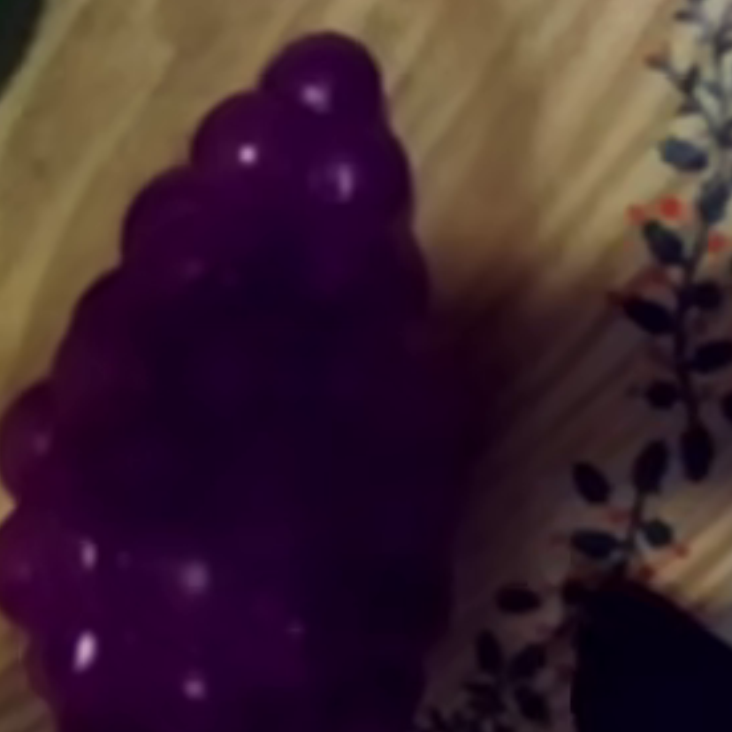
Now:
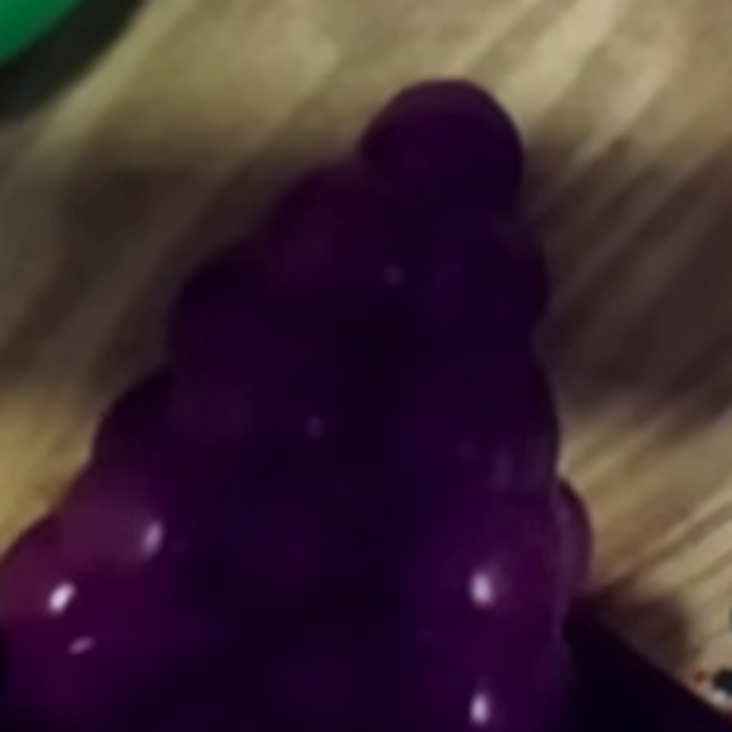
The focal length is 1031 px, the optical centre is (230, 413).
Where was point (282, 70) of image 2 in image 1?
[136, 71]
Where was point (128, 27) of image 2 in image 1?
[25, 57]
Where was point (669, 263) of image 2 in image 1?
[456, 171]
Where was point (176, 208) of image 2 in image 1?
[72, 187]
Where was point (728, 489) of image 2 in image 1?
[544, 358]
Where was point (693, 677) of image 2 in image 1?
[550, 539]
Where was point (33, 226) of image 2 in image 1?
out of view
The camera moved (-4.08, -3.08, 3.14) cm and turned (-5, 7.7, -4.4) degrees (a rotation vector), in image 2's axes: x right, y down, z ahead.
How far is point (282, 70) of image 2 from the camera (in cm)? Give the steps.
Match in image 1: (136, 71)
Lens distortion: too large to triangulate
Depth ≈ 13.2 cm
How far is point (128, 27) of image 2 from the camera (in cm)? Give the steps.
Match in image 1: (25, 57)
Lens distortion: too large to triangulate
Depth ≈ 13.3 cm
